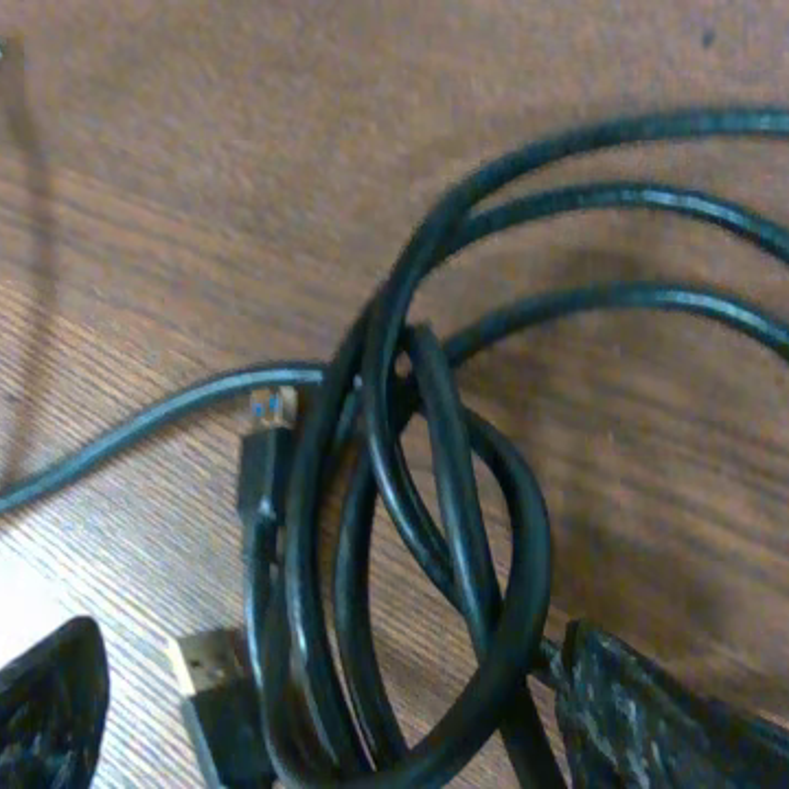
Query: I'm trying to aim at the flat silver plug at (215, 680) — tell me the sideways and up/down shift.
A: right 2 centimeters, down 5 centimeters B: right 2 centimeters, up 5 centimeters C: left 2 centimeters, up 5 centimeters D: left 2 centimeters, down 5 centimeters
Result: D
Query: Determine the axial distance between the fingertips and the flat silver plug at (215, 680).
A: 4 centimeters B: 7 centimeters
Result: A
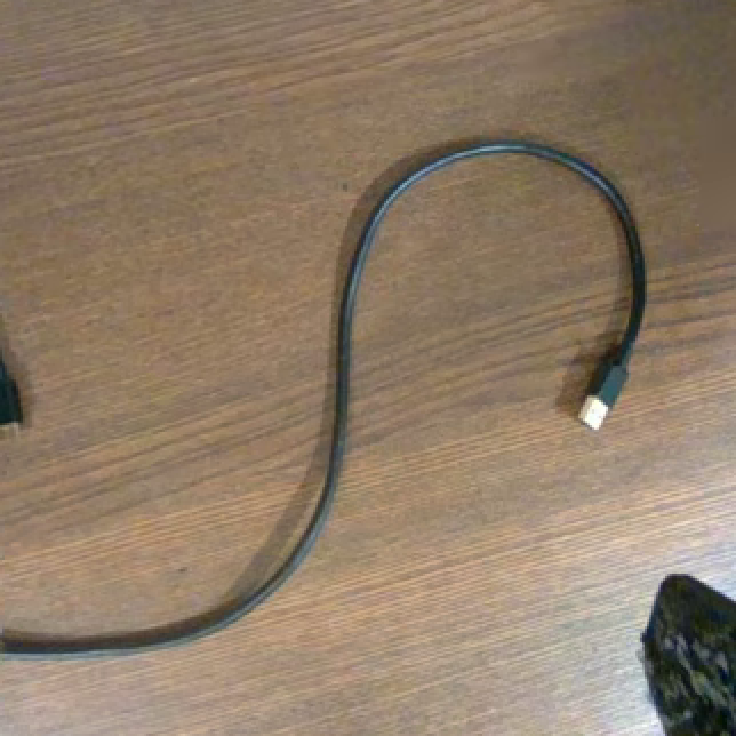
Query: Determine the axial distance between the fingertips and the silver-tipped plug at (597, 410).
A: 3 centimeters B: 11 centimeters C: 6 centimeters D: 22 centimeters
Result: D
